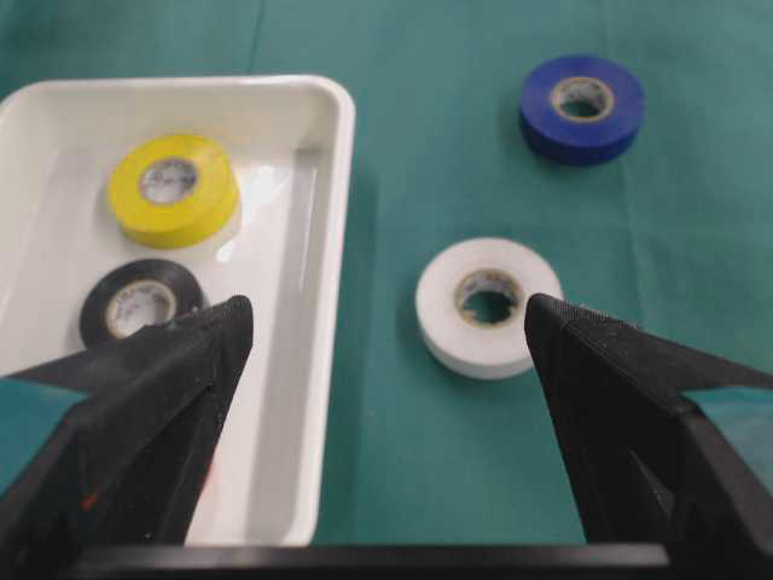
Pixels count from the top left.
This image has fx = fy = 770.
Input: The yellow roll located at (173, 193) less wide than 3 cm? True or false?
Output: false
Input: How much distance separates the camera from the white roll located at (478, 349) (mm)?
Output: 388 mm
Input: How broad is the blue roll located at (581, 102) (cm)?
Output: 7.2 cm
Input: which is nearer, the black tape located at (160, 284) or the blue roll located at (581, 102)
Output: the black tape
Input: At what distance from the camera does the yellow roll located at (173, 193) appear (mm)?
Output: 452 mm
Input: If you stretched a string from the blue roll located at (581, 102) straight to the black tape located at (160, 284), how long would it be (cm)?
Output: 27.8 cm
